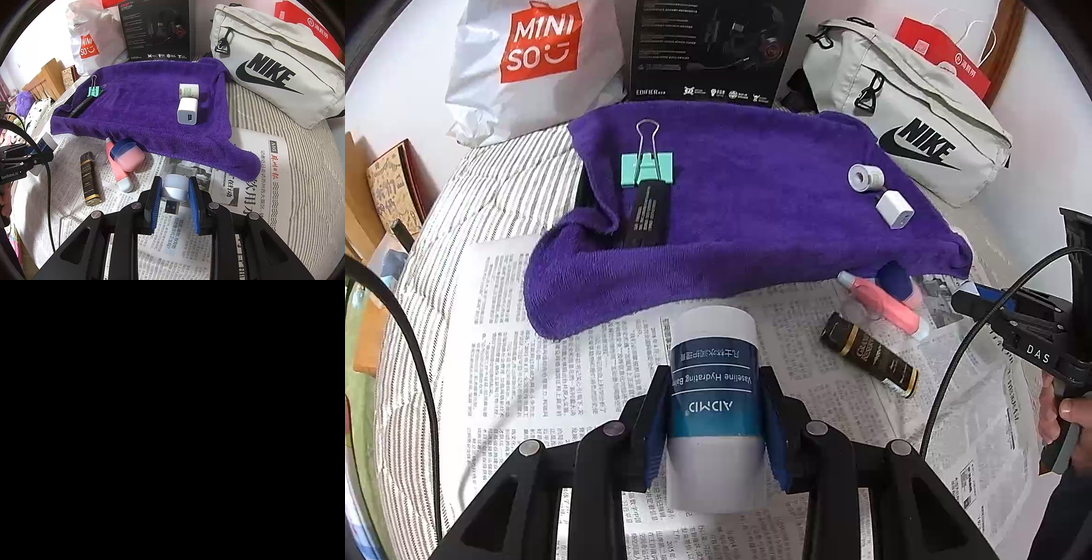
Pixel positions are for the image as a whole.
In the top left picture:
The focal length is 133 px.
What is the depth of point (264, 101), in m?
0.22
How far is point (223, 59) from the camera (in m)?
0.23
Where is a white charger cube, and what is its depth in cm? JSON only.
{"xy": [187, 111], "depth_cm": 16.9}
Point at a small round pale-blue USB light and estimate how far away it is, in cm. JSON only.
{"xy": [174, 188], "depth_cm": 10.3}
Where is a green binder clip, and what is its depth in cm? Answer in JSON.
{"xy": [95, 91], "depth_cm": 25.1}
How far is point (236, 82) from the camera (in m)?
0.26
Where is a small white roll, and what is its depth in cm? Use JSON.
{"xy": [188, 90], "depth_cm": 19.6}
